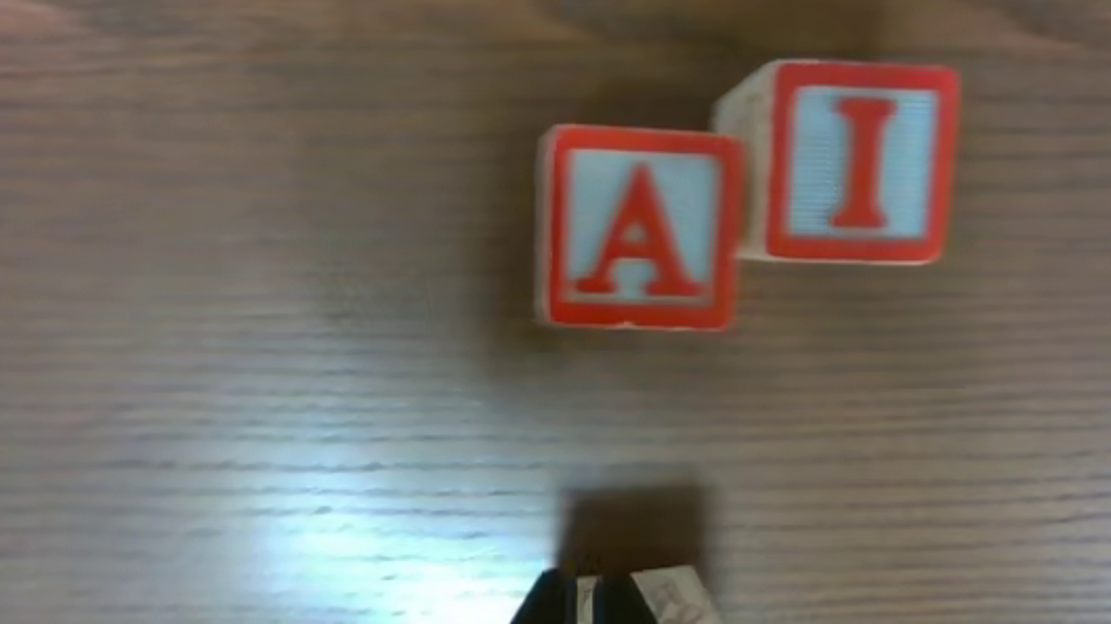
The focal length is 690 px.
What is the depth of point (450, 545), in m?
0.141
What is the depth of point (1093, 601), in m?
0.156
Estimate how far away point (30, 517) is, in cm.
13.3
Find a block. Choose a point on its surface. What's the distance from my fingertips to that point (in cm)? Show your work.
Where the fingertips would meet: pixel (574, 603), depth ≈ 9.5 cm
Block: pixel (843, 127), depth ≈ 10.2 cm
Ahead = object depth - fingertip depth = 10.2 - 9.5 = 0.7 cm
Right of the fingertips ≈ 4.0 cm
Down from the fingertips ≈ -6.9 cm
Straight-line distance = sqrt(ahead^2 + right^2 + down^2) = sqrt(0.7^2 + 4.0^2 + (-6.9)^2) = 8.0 cm
